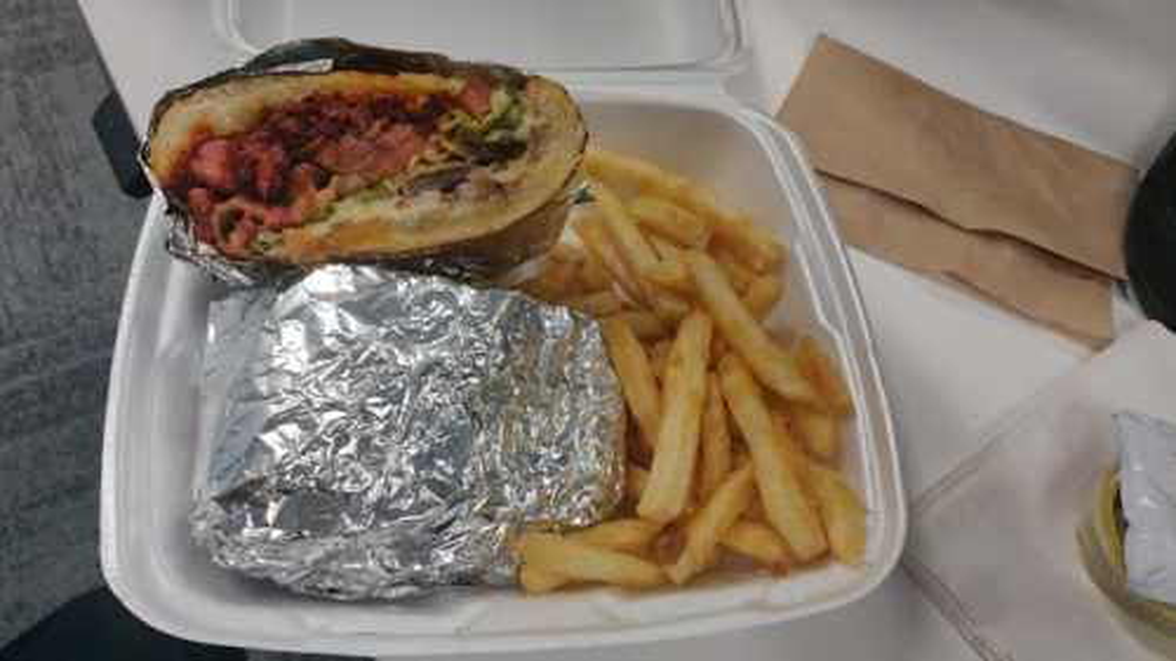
### The aluminum foil wrapped sandwich at x=363, y=163 closer than 0.9 m to the lens?
yes

### closest to cam between the spot at pixel x=222, y=15 and the pile of french fries?
pile of french fries

### Is it the crinkled aluminum foil at x=398, y=431 or the spot at pixel x=208, y=17 that's closer to the camera?
crinkled aluminum foil at x=398, y=431

